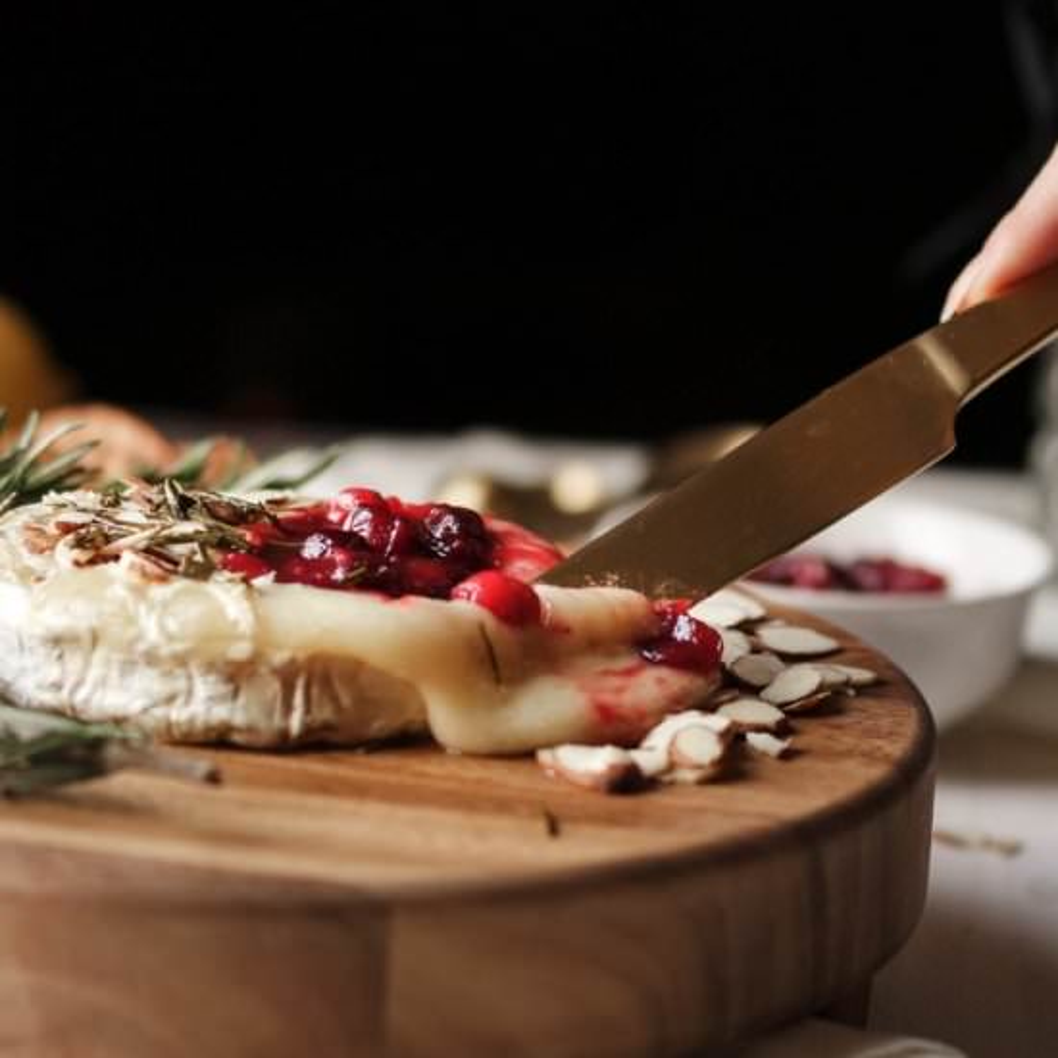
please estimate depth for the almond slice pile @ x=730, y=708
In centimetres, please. I'd say 40.5 cm.
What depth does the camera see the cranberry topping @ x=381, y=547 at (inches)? It's about 16.4 in away.
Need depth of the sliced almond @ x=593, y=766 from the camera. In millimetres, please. It's about 375 mm away.
